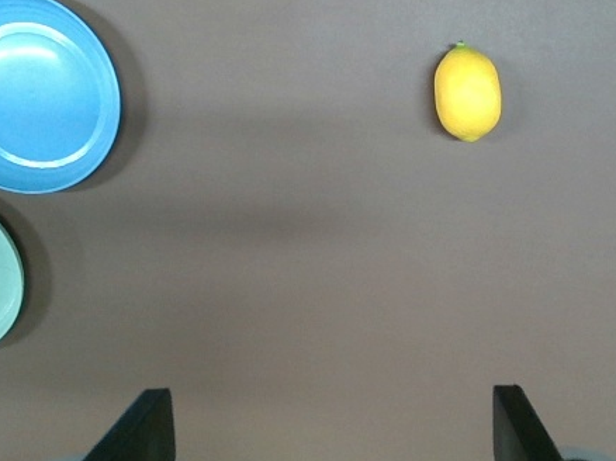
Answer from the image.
How long do you think the lemon is? Answer in inches. No need to be exact.
Answer:
3 inches
Find the true width of the lemon. Answer in inches. No need to be exact.
Answer:
2 inches
Say the depth of the lemon. Answer in inches. No need to be exact.
Answer:
19 inches
From where this photo was taken, how far away is the blue plate at (18,92)? Answer in inches. No need to be exact.
Answer:
21 inches
